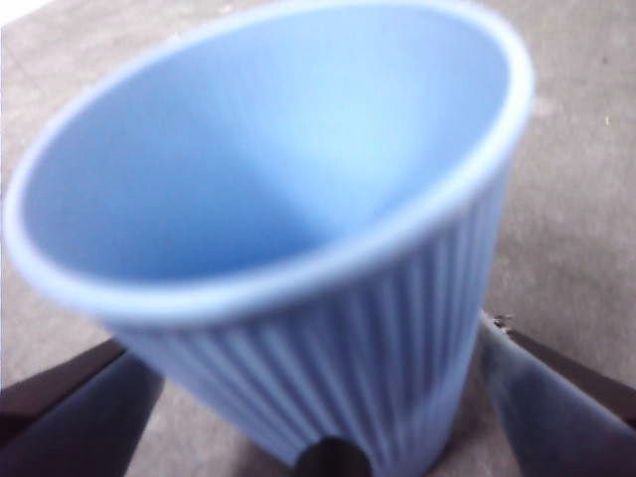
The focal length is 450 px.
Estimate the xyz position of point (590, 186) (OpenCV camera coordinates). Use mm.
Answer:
(115, -22, 196)

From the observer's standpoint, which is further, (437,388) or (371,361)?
(437,388)

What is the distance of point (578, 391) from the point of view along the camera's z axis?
0.087 metres

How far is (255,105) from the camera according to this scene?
0.371 feet

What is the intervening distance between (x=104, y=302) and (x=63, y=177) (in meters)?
0.035

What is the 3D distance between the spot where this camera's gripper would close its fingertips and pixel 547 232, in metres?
0.107

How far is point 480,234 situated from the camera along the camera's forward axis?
0.069 meters

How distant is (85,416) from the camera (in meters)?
0.079

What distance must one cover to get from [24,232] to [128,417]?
0.161 feet

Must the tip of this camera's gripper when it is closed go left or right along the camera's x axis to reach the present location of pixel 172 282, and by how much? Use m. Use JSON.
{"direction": "left", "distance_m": 0.034}

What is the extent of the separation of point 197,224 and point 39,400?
49 mm

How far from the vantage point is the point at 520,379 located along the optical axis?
0.096 m

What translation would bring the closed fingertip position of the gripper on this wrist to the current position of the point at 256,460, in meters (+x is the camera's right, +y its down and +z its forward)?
(-0.022, 0.045, 0.008)

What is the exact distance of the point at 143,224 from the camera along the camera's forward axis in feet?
0.311

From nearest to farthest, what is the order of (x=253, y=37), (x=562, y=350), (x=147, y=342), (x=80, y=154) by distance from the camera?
(x=147, y=342) < (x=80, y=154) < (x=253, y=37) < (x=562, y=350)

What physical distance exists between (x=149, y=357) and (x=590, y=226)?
0.175 m

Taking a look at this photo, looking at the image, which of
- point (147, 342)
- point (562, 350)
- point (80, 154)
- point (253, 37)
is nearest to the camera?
point (147, 342)

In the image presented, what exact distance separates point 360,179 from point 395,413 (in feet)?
0.208

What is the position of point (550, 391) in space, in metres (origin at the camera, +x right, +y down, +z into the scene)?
(0.044, 0.030, 0.089)

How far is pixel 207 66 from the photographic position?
0.343 feet

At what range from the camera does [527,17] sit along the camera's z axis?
327 mm

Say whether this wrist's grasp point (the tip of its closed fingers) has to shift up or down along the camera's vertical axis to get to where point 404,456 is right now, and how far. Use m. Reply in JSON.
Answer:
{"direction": "down", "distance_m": 0.027}

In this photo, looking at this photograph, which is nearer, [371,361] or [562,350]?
[371,361]

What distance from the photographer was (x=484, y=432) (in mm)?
134

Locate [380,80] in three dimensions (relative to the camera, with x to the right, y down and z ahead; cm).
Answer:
(1.3, -3.6, 10.5)

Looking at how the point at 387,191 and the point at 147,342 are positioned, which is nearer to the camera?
the point at 147,342

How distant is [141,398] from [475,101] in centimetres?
9.1
